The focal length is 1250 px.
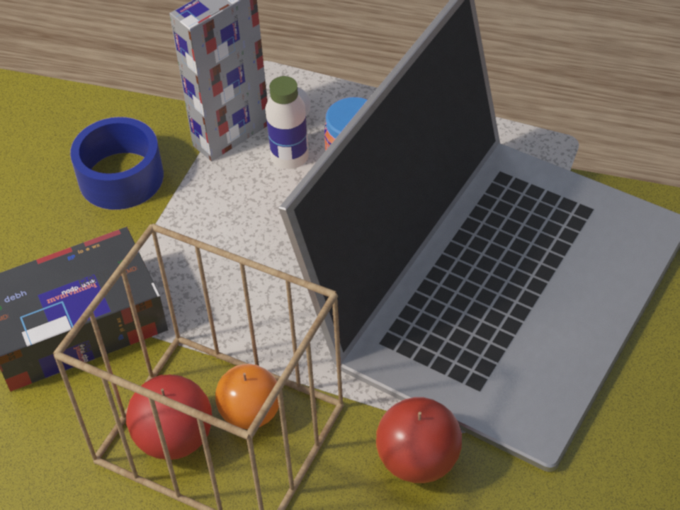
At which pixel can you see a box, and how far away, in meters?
[221,72], 1.326 meters

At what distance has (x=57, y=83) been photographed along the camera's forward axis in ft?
4.904

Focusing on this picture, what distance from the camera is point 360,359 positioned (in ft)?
4.000

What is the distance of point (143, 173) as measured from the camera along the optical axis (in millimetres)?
1343

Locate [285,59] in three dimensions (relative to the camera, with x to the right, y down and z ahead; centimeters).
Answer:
(-11.0, -39.3, 251.6)

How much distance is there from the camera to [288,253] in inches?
52.00

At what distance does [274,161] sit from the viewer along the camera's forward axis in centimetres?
139.8

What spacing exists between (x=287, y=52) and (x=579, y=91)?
584mm

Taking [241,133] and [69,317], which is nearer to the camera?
[69,317]

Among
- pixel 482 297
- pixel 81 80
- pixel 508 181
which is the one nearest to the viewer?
pixel 482 297

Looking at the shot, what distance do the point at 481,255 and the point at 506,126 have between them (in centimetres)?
20.2

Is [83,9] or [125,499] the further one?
[83,9]

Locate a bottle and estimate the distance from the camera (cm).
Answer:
(287, 124), 134.1 cm

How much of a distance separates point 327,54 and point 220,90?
1203mm

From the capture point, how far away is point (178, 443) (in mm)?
1126

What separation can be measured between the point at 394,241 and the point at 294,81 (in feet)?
0.710

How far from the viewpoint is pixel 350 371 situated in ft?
3.981

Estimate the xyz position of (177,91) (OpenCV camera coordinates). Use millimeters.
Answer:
(-320, -322, 2467)

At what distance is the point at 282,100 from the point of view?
1323mm
